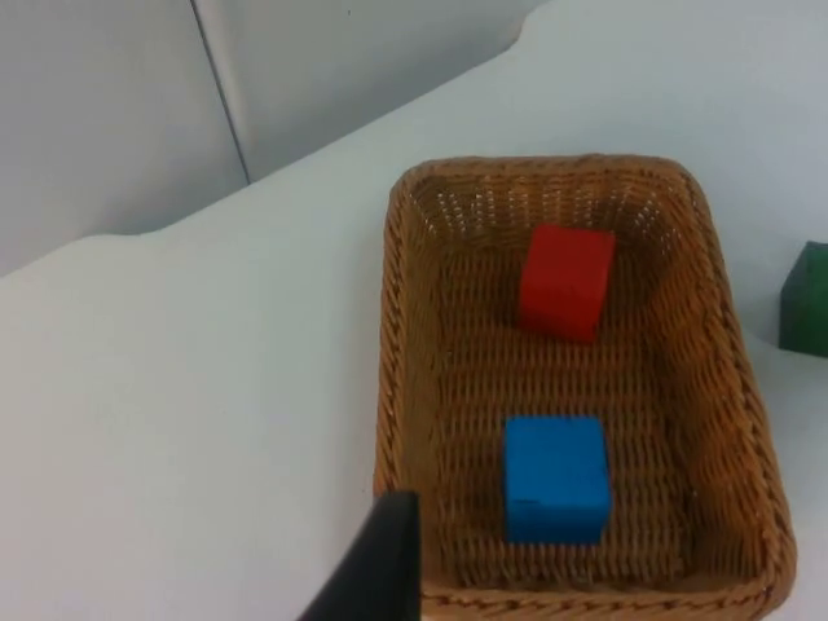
the red cube at pixel [564, 277] width, estimated: 0.05 m.
the blue cube at pixel [559, 497] depth value: 0.38 m.
the red cube at pixel [564, 277]–the green cube at pixel [804, 304] distance: 0.14 m.
width of the blue cube at pixel [559, 497]: 0.05 m.
